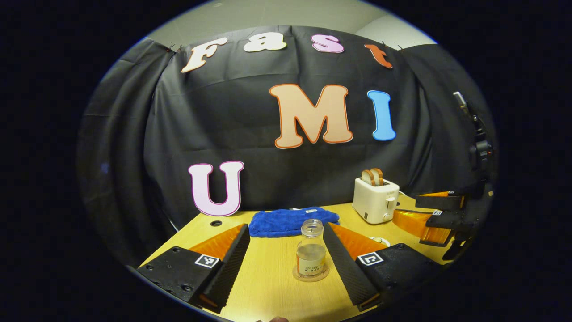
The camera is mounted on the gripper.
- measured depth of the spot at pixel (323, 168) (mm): 596
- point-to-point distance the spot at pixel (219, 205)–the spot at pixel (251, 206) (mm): 149
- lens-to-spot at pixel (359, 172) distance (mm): 606
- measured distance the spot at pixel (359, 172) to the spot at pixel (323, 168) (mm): 187
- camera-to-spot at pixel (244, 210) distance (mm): 629
